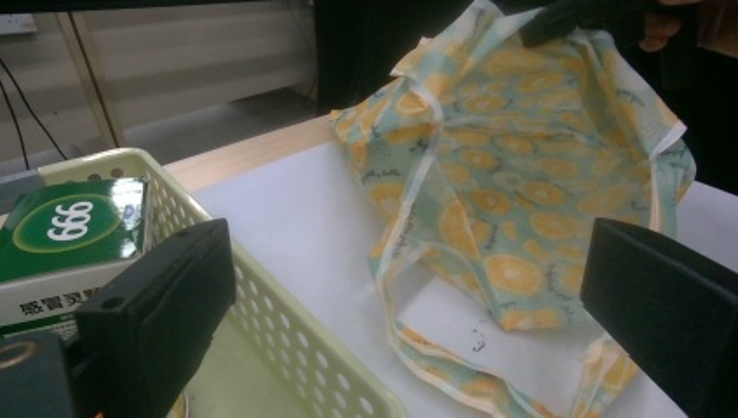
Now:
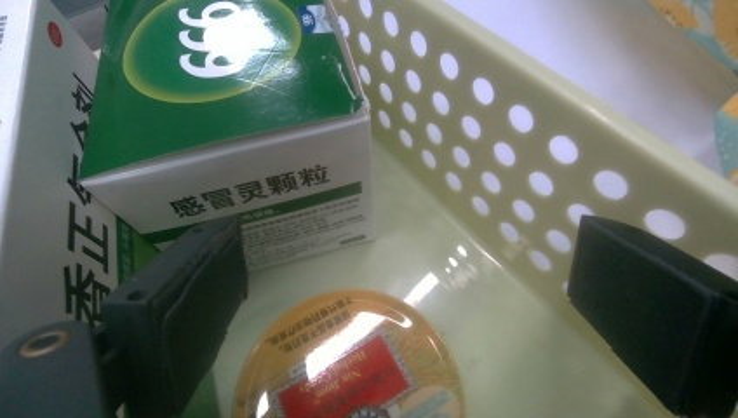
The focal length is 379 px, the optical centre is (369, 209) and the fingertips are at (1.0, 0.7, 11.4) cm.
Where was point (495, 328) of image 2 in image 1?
[234, 386]
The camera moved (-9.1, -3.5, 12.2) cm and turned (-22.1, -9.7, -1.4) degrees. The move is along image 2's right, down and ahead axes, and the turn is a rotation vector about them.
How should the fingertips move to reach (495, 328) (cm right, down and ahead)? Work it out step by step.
In image 1: (234, 386)
Lens distortion: small
Without the rotation = (234, 386) rotated by (22.1, 9.7, 1.4) degrees = (310, 222)
Parallax in x = 310 − 495 = -185 px
Pixels from centre = 310 − 369 = -59 px
Depth = (focal length × move right − pixels from centre × move ahead) / parallax = (379 × (-9.1) − (-59) × 12.2) / (-185) = (-3448.9 − (-719.8)) / (-185) = -2729.1 / (-185) = 14.8 cm
Right of the camera = (x − centre x) × depth / focal length = (495 − 369) × 14.8 / 379 = 4.9 cm
Down from the camera = (y − centre y) × depth / focal length = (328 − 209) × 14.8 / 379 = 4.6 cm
From the fingertips = (right, down, depth) − fingertips = (4.9, 4.6, 14.8) − (1.0, 0.7, 11.4) = (3.9, 3.9, 3.4) cm
Would closing now pinch that exact spot? no
